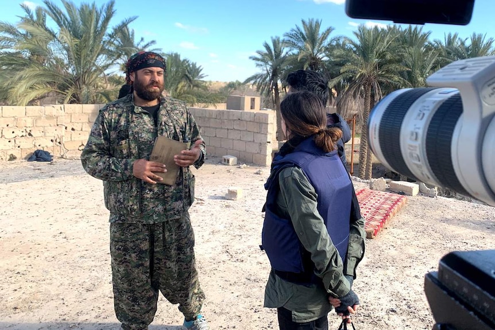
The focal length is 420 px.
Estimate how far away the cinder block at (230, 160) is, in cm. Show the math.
Endpoints: (221, 159), (237, 161)
Physical span ~ 36.5 cm
Span in the image = sqrt((237 - 221)**2 + (161 - 159)**2) = 16 px
Depth = focal length * physical span / span in the image = 420 * 36.5 / 16 = 958.1 cm
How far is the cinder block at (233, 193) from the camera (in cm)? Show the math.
Endpoints: (225, 195), (242, 195)
Physical span ~ 25.4 cm
Span in the image = 242 - 225 = 17 px
Depth = focal length * physical span / span in the image = 420 * 25.4 / 17 = 627.5 cm
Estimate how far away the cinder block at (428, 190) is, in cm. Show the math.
Endpoints: (419, 187), (437, 193)
Physical span ~ 32.3 cm
Span in the image = sqrt((437 - 419)**2 + (193 - 187)**2) = 19 px
Depth = focal length * physical span / span in the image = 420 * 32.3 / 19 = 714.0 cm
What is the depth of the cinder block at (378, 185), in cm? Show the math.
Endpoints: (369, 184), (386, 184)
Physical span ~ 28.3 cm
Span in the image = 386 - 369 = 17 px
Depth = focal length * physical span / span in the image = 420 * 28.3 / 17 = 699.2 cm
